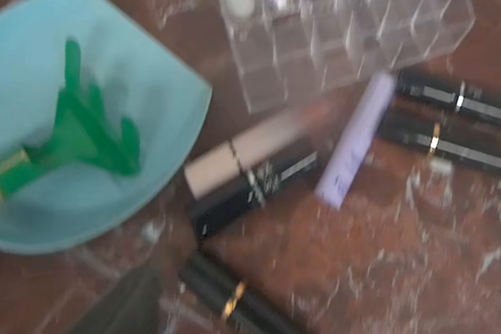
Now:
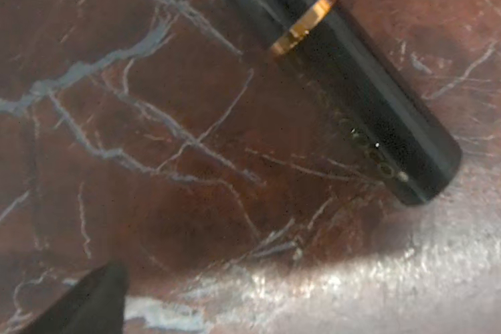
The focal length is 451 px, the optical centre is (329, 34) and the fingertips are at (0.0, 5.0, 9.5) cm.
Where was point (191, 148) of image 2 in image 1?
out of view
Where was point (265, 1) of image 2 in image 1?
[217, 295]
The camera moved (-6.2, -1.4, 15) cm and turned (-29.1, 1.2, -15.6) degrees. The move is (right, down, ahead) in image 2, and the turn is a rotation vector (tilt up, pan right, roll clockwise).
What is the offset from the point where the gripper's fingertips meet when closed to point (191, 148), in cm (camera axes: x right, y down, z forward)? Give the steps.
In image 1: out of view, so can't triangulate
Depth by eye ≈ 11.3 cm
Right of the camera ≈ -3.5 cm
Down from the camera ≈ 2.7 cm
From the fingertips = (right, down, depth) - fingertips = (-3.5, 2.7, 11.3) - (0.0, 5.0, 9.5) = (-3.5, -2.3, 1.8) cm
Is that point where the fingertips would close? no
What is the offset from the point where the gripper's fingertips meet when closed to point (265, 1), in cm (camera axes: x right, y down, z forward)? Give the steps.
In image 1: (217, 295)
Lens distortion: small
Without the rotation = (217, 295) rotated by (29.1, -1.2, 15.6) degrees = (192, 10)
Parallax in x = 192 - 265 = -73 px
Pixels from centre = 192 - 329 = -137 px
Depth = (focal length × move right - pixels from centre × move ahead) / parallax = (451 × (-6.2) - (-137) × 15) / (-73) = (-2796.2 - (-2055)) / (-73) = -741.2 / (-73) = 10.2 cm
Right of the camera = (x - centre x) × depth / focal length = (265 - 329) × 10.2 / 451 = -1.4 cm
Down from the camera = (y - centre y) × depth / focal length = (1 - 34) × 10.2 / 451 = -0.7 cm
From the fingertips = (right, down, depth) - fingertips = (-1.4, -0.7, 10.2) - (0.0, 5.0, 9.5) = (-1.4, -5.7, 0.7) cm
Is that point where the fingertips would close? no
